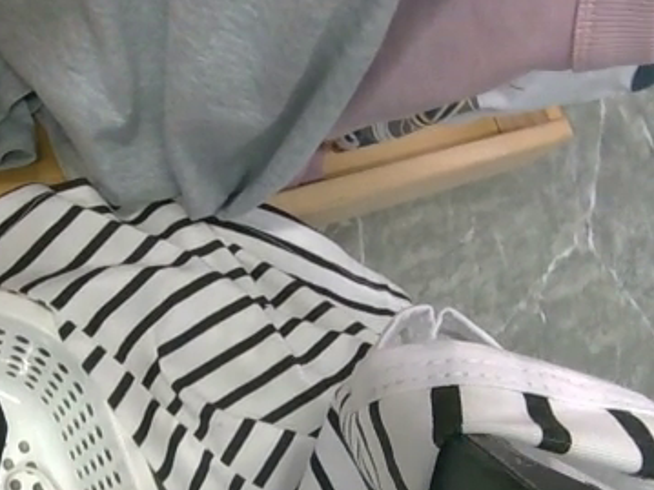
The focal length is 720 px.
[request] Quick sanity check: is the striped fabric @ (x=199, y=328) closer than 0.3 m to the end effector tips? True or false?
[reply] True
